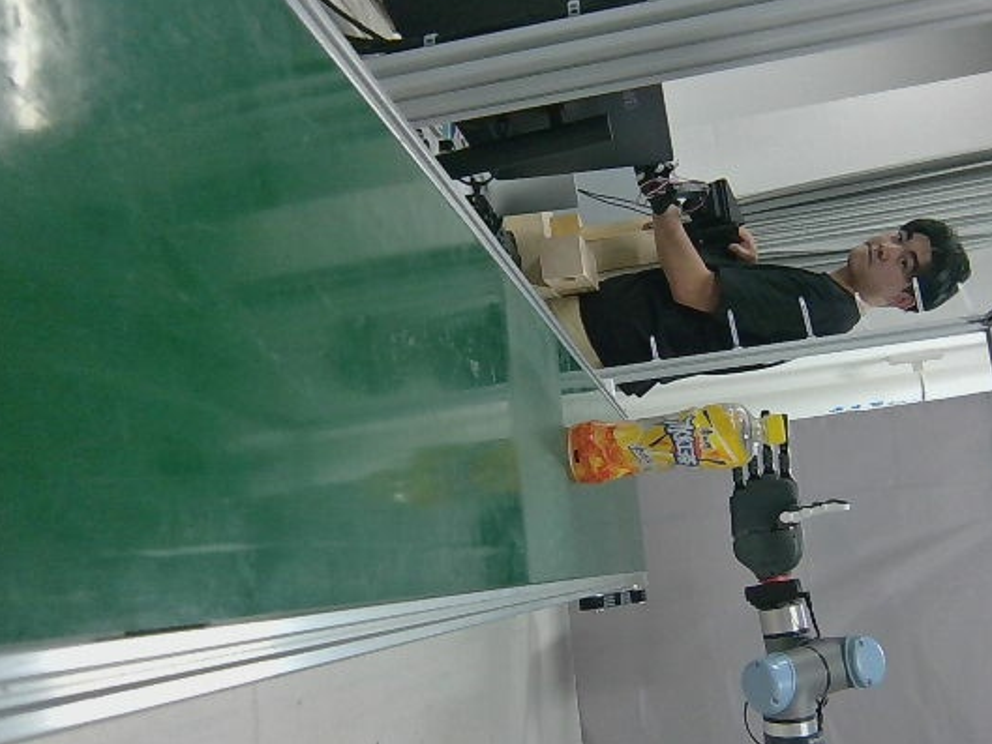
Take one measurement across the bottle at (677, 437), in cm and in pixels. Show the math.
Real span ≈ 6.0 cm
Edges: (675, 414), (680, 466)
Span in the image = √((680 - 675)² + (466 - 414)²) = 52 px
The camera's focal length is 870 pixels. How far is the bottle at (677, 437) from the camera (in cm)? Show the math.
Distance = focal length · real span / span in the image = 870 · 6.0 / 52 = 100.4 cm
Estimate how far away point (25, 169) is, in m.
0.193
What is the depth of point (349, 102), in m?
0.402
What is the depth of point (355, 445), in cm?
35.7
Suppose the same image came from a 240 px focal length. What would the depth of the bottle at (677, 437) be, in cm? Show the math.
Distance = focal length · real span / span in the image = 240 · 6.0 / 52 = 27.7 cm
